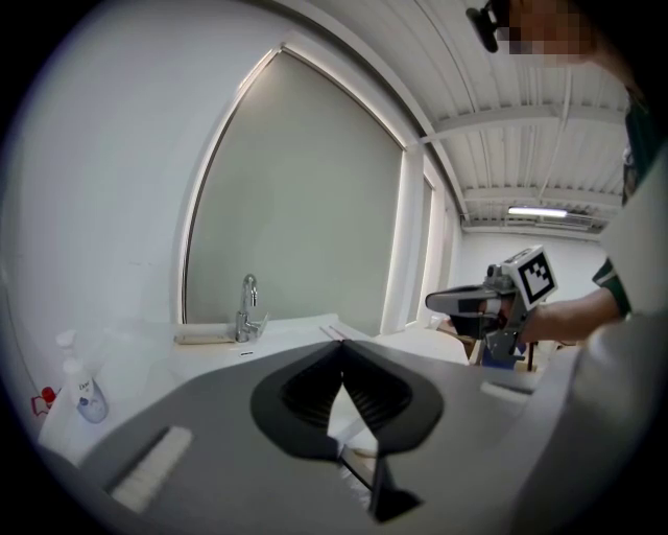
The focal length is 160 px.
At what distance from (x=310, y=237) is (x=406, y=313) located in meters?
1.212

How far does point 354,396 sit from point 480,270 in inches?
167.22

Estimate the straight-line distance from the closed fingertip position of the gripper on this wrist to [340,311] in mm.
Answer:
983

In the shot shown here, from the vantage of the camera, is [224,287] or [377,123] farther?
[377,123]

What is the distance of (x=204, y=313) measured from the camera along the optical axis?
0.538 meters

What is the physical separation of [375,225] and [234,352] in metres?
1.195

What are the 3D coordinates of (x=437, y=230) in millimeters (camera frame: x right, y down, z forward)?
(1471, -533, 2012)

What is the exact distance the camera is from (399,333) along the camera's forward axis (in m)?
1.352

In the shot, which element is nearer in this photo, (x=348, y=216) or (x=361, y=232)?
(x=348, y=216)

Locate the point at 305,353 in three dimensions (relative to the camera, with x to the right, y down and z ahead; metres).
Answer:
(-0.018, 0.052, 0.087)

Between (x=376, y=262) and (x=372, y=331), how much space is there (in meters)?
0.630

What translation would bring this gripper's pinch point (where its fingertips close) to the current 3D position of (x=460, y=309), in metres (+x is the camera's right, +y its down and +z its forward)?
(0.167, 0.007, 0.073)

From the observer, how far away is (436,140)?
4.245 feet

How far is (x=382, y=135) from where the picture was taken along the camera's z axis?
3.945 ft

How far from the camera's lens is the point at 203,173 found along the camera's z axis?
1.544 feet

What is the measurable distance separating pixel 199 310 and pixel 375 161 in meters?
1.533

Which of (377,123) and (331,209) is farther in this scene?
(377,123)

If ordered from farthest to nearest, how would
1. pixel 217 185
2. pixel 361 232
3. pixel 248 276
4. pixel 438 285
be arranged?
pixel 438 285, pixel 361 232, pixel 217 185, pixel 248 276

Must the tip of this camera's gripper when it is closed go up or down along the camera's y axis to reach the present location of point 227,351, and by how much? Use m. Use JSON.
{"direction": "down", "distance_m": 0.218}

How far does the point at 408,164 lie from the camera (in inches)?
55.87

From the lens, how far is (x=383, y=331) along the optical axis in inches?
56.36

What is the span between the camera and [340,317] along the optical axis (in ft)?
3.490

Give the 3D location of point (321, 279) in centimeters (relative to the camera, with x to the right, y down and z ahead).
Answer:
(-8.3, 7.3, 92.8)

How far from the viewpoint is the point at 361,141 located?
3.380 feet

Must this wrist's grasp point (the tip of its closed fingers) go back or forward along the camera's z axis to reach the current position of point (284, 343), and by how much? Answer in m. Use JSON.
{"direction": "forward", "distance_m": 0.447}

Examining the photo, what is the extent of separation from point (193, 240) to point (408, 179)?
1.793m

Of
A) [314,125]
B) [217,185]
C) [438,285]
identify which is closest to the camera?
[217,185]
